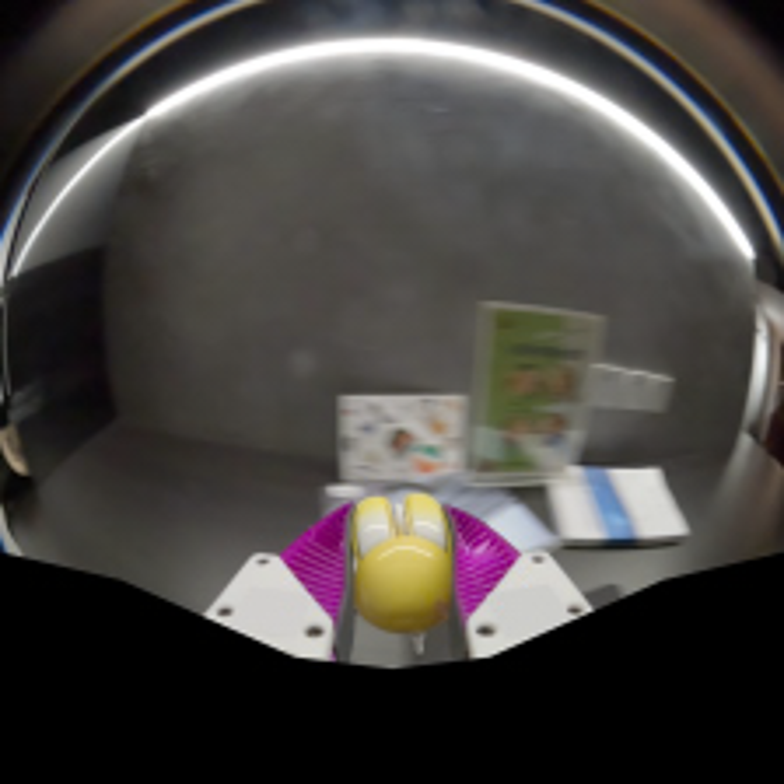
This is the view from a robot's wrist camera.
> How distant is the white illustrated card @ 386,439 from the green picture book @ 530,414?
9.8 in
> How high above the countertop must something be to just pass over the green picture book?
11.6 in
